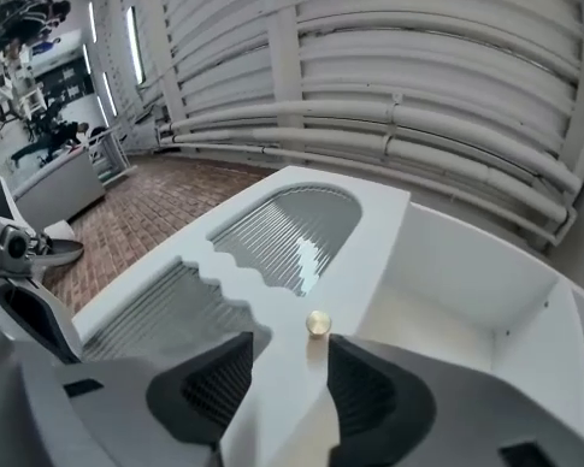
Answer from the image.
Operator: i need the depth for the knob near (318, 323)
Robot: 135mm
Operator: i need the depth for the spot at pixel (210, 279)
Robot: 198mm
Operator: i need the depth for the spot at pixel (241, 176)
Robot: 1309mm
Operator: i need the depth for the spot at pixel (351, 330)
Robot: 143mm
Operator: i need the depth for the spot at pixel (405, 231)
Robot: 346mm
Operator: i need the depth for the spot at pixel (351, 142)
Robot: 874mm
Operator: Depth estimate for the spot at pixel (307, 199), please.
Robot: 335mm
Operator: Can you tell how far the spot at pixel (310, 300) is from the camera?
Robot: 169mm
